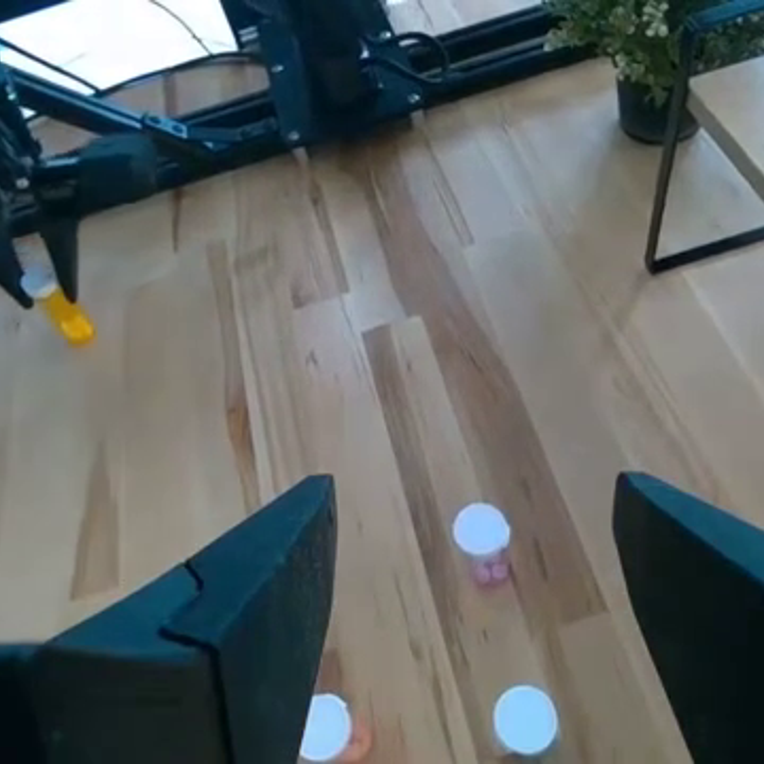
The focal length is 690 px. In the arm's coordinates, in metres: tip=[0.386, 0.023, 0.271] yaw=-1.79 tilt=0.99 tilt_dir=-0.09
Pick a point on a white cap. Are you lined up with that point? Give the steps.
White cap: pixel (523, 712)
Spot straight below the gripper: (542, 728)
Error right in the picture ≈ -0.008 m
Error up in the picture ≈ 0.007 m
Picture right, in the arm's axes = (cos(yaw), sin(yaw)) = (cos(-1.79), sin(-1.79)) = (-0.217, -0.976)
Picture up, in the arm's axes = (-sin(yaw), cos(yaw)) = (0.976, -0.217)
Move = error right × picture right + error up × picture up = -0.008 × (-0.217, -0.976) + 0.007 × (0.976, -0.217) = (0.009, 0.006) m
New position = tip + move = (0.386, 0.023) + (0.009, 0.006) = (0.395, 0.029) m
Distance to move = √(0.009² + 0.006²) = 0.011 m
Lined up (within 0.02 m)? 0.011 < 0.02, so yes
